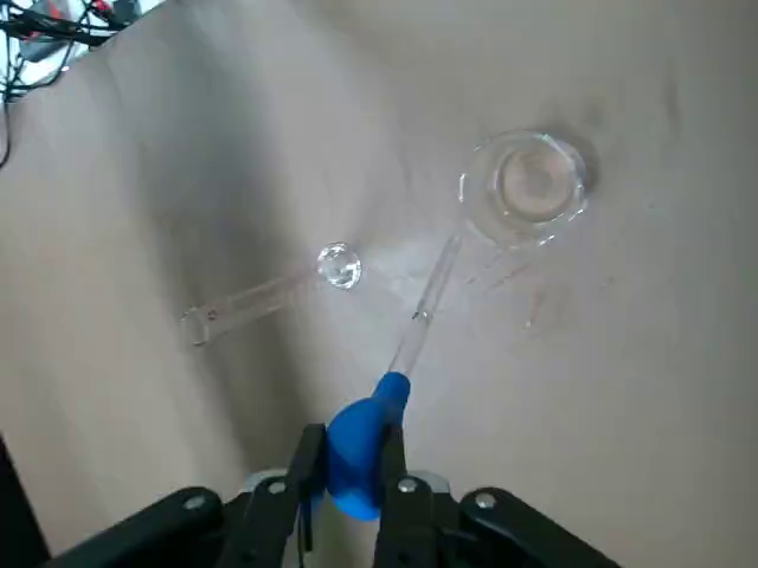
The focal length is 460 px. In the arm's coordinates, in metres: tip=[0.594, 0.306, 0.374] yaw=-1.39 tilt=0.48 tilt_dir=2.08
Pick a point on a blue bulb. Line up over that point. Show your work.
Blue bulb: at (354, 445)
Spot straight below the gripper: (532, 253)
Gap right in the picture ≈ 0.007 m (measured in the arm's xy plane; from this camera angle, the point appears left of the landing spot)
Gap up in the picture ≈ 0.009 m (measured in the arm's xy plane; from this camera angle, the point appears below the landing spot)
Picture right, in the arm's axes = (cos(yaw), sin(yaw)) = (cos(-1.39), sin(-1.39)) = (0.180, -0.984)
Picture up, in the arm's axes = (-sin(yaw), cos(yaw)) = (0.984, 0.180)
Move = gap right × picture right + gap up × picture up = 0.007 × (0.180, -0.984) + 0.009 × (0.984, 0.180) = (0.010, -0.005) m
Goal = tip + move = (0.594, 0.306) + (0.010, -0.005) = (0.604, 0.301) m
Distance to move = √(0.010² + (-0.005)²) = 0.011 m
Lined up before the move (within 0.02 m)? 0.011 < 0.02, so yes
